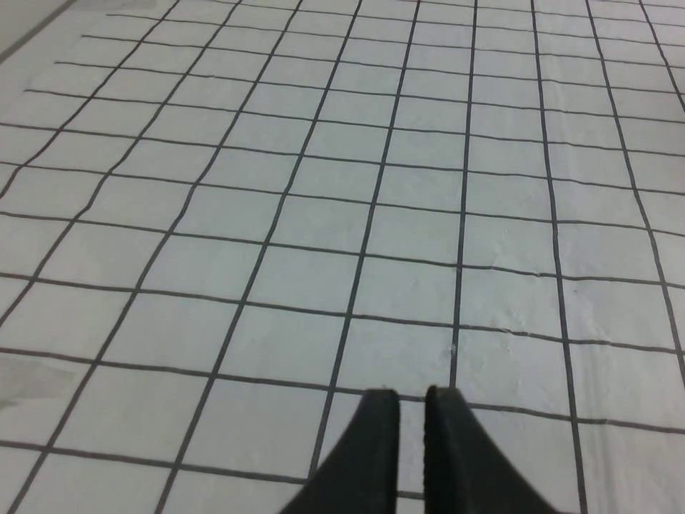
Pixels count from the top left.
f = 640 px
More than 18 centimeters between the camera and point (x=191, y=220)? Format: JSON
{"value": true}

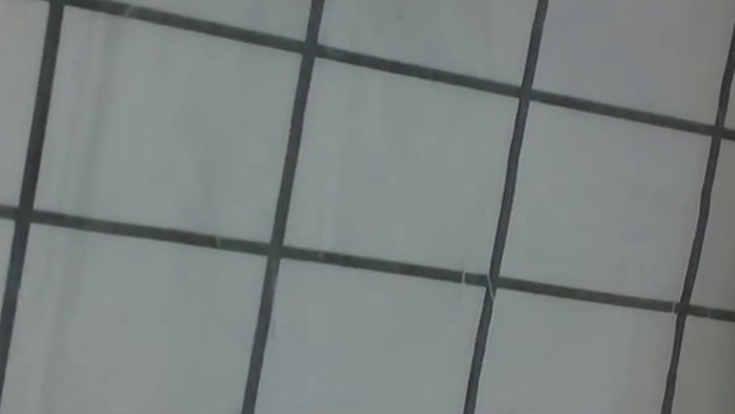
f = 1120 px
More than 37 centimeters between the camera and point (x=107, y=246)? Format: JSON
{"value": false}

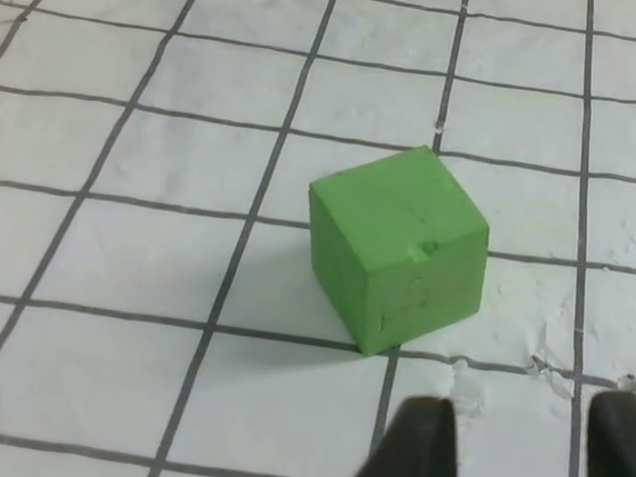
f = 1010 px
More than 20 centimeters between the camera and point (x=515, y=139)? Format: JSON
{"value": true}

